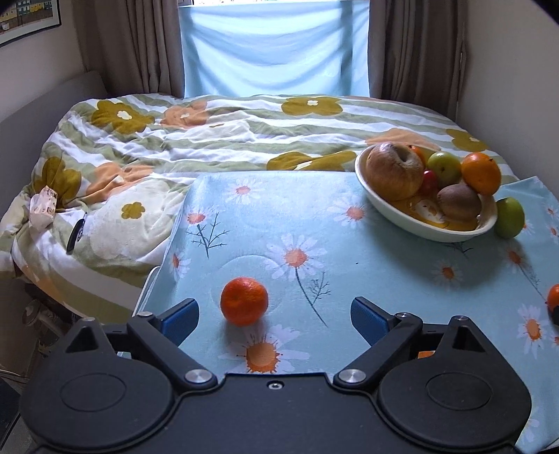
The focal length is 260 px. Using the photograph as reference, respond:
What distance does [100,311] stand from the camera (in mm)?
551

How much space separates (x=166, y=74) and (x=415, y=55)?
4.769ft

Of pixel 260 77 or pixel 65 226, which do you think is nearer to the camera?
pixel 65 226

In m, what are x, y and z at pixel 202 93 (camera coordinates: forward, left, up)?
(1.416, 0.467, 0.949)

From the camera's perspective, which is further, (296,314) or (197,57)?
(197,57)

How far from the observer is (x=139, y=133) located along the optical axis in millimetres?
922

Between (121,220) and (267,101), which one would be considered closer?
(121,220)

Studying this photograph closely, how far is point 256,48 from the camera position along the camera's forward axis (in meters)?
1.212

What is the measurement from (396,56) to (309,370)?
5.153 ft

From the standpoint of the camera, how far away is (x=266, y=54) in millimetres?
1237

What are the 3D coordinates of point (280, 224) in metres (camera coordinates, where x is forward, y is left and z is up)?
(0.289, -0.006, 0.020)

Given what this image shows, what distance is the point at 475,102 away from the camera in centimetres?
93.1

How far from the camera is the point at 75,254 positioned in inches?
21.28

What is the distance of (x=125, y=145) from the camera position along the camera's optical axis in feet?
2.838

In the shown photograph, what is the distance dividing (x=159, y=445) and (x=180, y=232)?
0.257 meters

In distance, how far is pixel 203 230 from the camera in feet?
0.949

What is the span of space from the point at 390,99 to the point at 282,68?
671 mm
